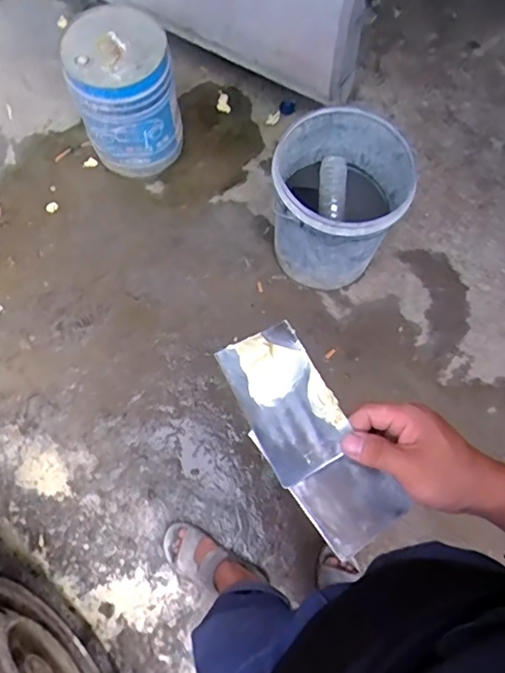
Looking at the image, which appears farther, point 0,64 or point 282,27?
point 0,64

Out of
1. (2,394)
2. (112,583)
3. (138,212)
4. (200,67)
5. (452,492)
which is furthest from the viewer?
(200,67)

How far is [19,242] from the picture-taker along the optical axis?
1.535 metres

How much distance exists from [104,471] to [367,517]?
1.006 m

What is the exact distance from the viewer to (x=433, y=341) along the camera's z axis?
146.7 cm

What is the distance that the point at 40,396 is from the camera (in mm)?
1368

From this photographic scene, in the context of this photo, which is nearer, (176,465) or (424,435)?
(424,435)

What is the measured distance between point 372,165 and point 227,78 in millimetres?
730

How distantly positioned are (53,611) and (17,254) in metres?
0.958

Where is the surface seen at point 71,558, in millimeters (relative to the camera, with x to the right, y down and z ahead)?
(-422, 519, 1231)

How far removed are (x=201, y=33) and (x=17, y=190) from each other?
70.8cm

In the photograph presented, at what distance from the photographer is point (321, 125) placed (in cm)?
126.1

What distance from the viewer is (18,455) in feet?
4.311

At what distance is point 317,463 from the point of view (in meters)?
0.427

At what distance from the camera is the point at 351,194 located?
1.488 metres

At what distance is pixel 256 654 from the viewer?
1.865ft

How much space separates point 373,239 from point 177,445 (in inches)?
26.95

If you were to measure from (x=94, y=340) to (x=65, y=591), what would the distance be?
61.0 centimetres

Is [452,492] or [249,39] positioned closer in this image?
[452,492]

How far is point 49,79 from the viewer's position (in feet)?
5.525

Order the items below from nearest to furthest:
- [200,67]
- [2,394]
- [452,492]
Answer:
[452,492] < [2,394] < [200,67]

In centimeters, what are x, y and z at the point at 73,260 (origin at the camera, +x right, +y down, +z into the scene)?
(-51.2, -21.7, 150.7)

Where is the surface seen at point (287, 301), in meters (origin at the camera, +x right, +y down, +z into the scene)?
(0.100, -0.100, 1.488)
